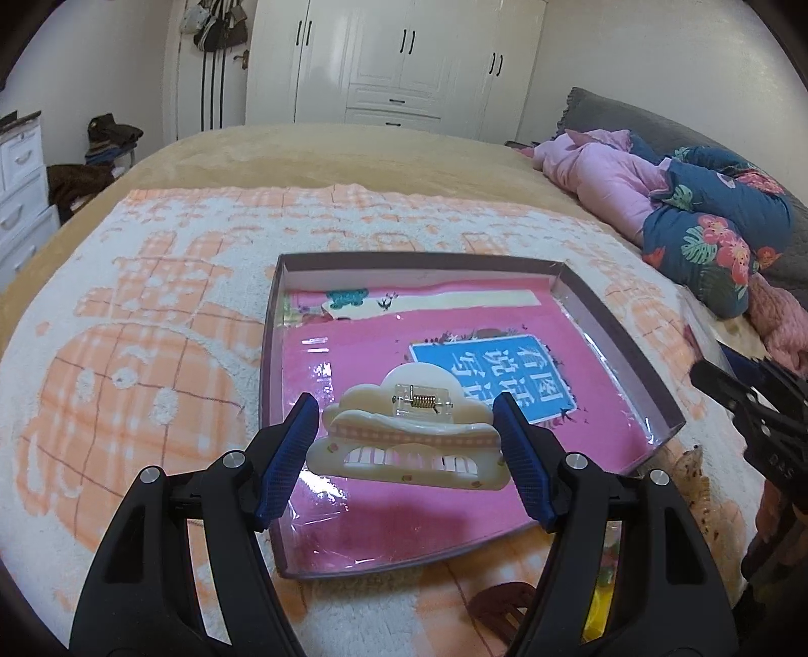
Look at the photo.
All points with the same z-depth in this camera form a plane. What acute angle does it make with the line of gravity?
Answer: 42 degrees
